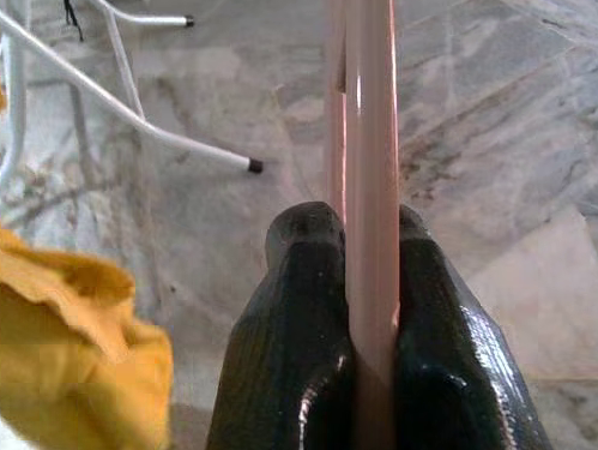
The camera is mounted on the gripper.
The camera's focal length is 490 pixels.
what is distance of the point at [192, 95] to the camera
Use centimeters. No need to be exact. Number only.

113

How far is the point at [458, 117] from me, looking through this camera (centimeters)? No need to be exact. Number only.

107

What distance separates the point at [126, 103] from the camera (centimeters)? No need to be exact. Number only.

113

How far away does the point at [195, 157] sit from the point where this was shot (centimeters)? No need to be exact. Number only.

103

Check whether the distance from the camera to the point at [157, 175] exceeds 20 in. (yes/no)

yes

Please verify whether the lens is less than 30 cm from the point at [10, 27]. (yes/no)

no

